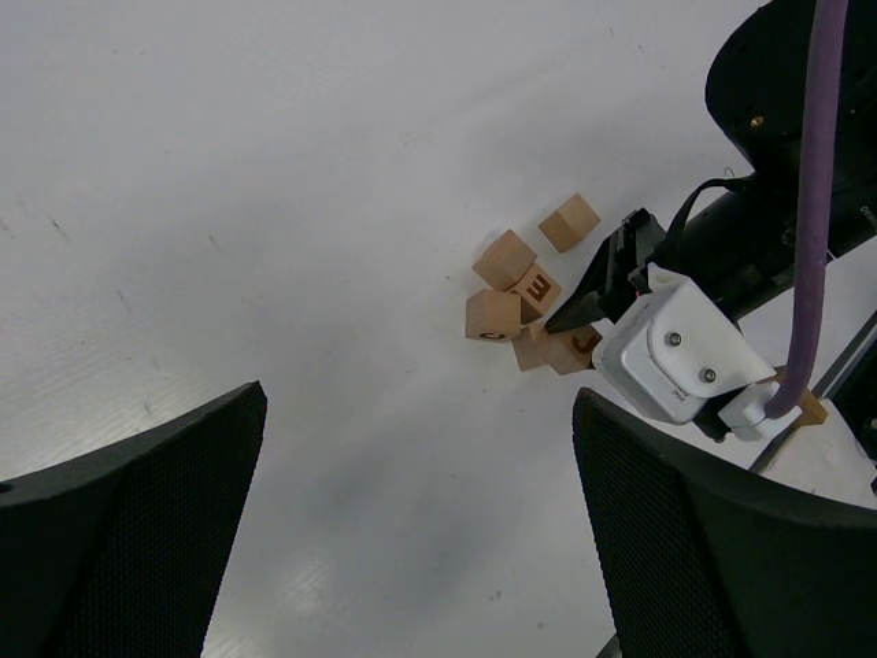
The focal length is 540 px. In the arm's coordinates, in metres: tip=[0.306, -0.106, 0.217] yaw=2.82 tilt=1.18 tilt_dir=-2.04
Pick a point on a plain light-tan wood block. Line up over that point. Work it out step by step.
Plain light-tan wood block: pixel (510, 257)
Where the gripper would land: (319, 445)
Error right in the picture: about 0.124 m
Error up in the picture: about 0.135 m
Picture right, in the arm's axes = (cos(yaw), sin(yaw)) = (cos(2.82), sin(2.82)) = (-0.949, 0.316)
Picture up, in the arm's axes = (-sin(yaw), cos(yaw)) = (-0.316, -0.949)
Move = error right * picture right + error up * picture up = 0.124 * (-0.949, 0.316) + 0.135 * (-0.316, -0.949) = (-0.160, -0.089) m
Goal = tip + move = (0.306, -0.106) + (-0.160, -0.089) = (0.146, -0.195) m
Length of the move = sqrt((-0.160)^2 + (-0.089)^2) = 0.183 m
Lined up already (within 0.02 m)? 0.183 >= 0.02, so no
